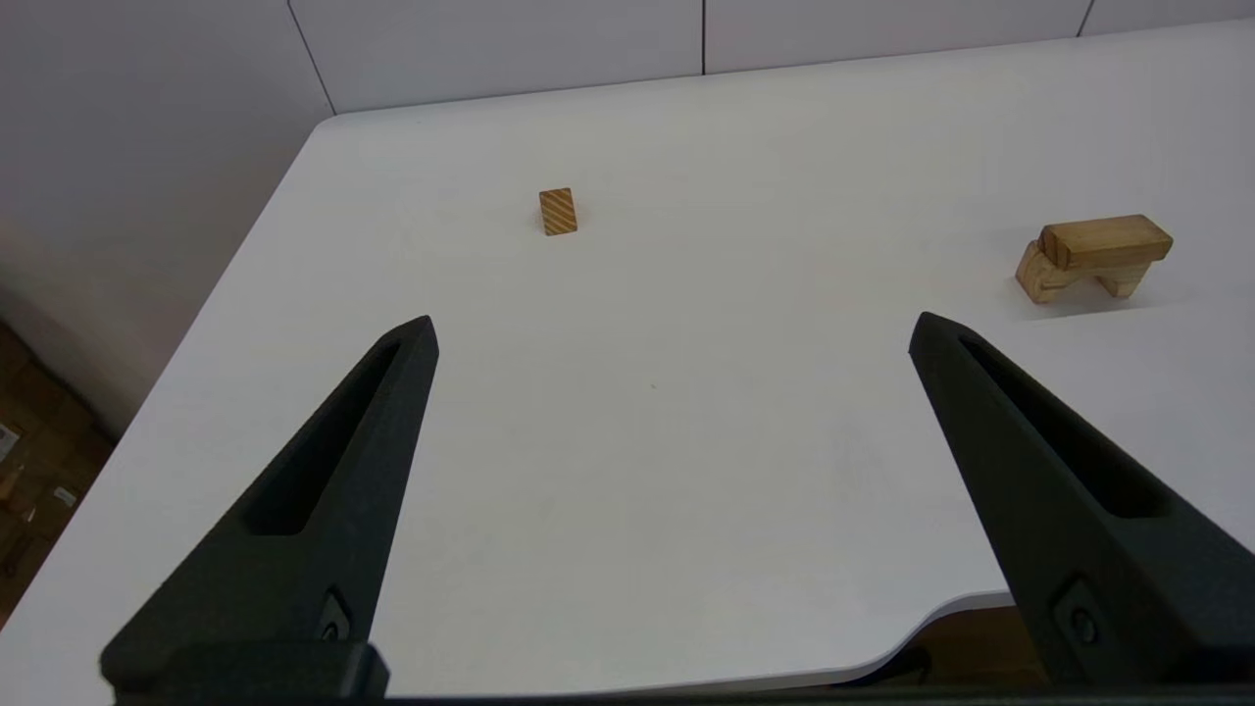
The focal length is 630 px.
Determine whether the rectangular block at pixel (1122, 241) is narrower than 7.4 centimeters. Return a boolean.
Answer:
True
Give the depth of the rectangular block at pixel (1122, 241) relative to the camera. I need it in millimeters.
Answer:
Approximately 365 millimeters
